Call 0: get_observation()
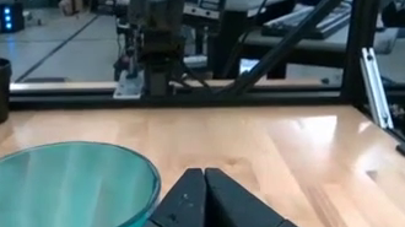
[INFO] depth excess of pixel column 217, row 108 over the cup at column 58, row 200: 53.4cm
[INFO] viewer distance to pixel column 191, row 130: 64.4cm
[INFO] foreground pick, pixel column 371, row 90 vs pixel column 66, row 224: Pixel column 66, row 224
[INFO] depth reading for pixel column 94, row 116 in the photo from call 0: 69.2cm
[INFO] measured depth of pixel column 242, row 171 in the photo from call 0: 51.8cm
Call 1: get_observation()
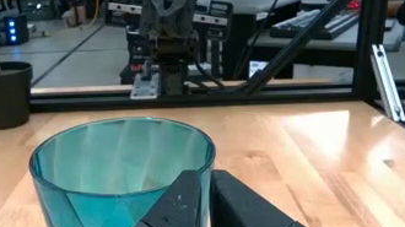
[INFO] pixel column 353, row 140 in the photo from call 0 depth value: 61.7cm
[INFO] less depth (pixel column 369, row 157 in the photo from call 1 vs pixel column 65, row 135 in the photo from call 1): Pixel column 65, row 135 in the photo from call 1
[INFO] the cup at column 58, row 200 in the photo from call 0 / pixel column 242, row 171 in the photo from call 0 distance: 33.8cm
